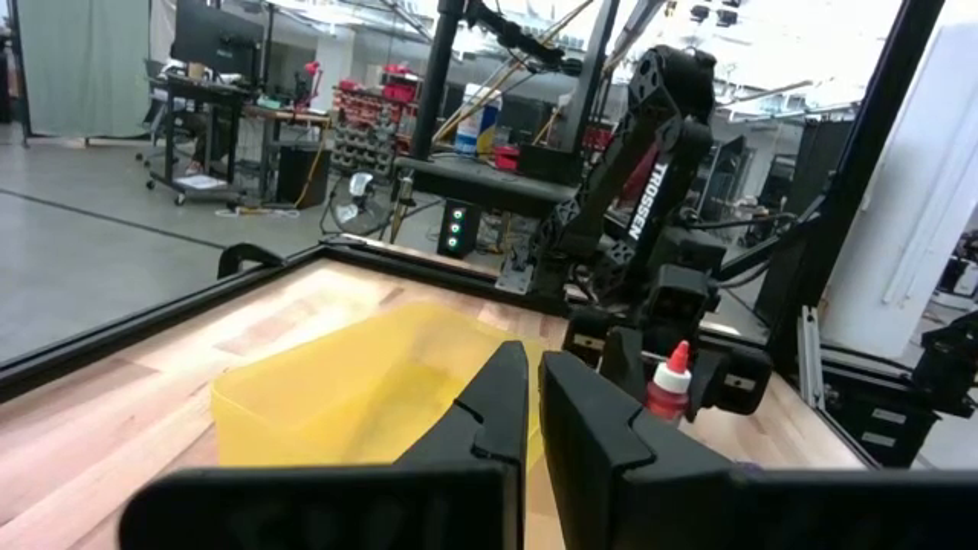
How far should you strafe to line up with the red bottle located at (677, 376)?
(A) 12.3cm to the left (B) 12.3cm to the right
(B) 12.3cm to the right
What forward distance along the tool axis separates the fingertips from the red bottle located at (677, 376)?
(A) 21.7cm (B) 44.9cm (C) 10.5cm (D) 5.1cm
(A) 21.7cm
